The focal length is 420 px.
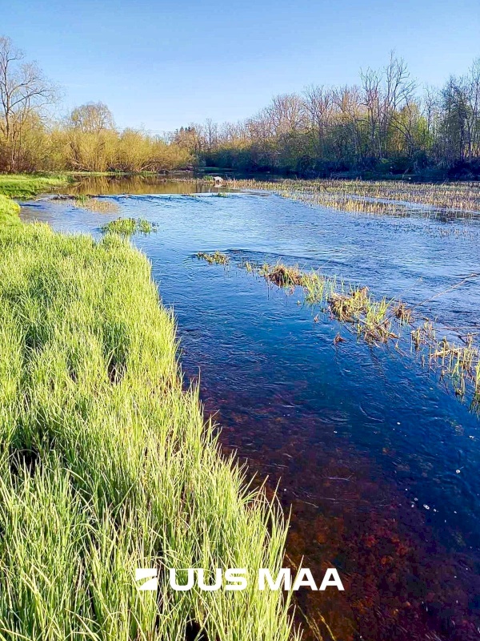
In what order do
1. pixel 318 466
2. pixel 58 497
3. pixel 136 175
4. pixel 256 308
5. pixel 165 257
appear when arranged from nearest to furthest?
pixel 58 497 < pixel 318 466 < pixel 256 308 < pixel 165 257 < pixel 136 175

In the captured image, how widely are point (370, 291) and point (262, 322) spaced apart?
2.83 metres

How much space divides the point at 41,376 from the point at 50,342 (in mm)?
889

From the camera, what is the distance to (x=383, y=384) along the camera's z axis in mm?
5117

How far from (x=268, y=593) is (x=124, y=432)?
1.47 m

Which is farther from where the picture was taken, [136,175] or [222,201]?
[136,175]

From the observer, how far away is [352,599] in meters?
2.53

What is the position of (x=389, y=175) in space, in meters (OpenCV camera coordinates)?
(15.38, -14.89, 43.44)

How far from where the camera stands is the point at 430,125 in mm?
46188

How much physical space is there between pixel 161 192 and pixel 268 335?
29.4m

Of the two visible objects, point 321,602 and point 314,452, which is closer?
point 321,602

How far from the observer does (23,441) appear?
10.4ft

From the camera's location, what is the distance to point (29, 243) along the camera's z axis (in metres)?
9.47

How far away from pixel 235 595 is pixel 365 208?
856 inches

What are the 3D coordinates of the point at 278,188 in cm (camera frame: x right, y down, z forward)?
(322, -1114, 3566)

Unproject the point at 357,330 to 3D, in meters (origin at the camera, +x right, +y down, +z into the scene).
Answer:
(1.88, 0.16, 6.75)

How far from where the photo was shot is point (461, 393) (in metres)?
4.91

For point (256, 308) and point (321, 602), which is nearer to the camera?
point (321, 602)

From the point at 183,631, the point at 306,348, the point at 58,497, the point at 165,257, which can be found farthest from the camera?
the point at 165,257

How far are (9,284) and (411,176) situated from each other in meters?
41.8

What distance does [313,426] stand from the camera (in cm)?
429

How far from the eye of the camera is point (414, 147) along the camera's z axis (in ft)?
150

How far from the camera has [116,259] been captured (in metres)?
8.35
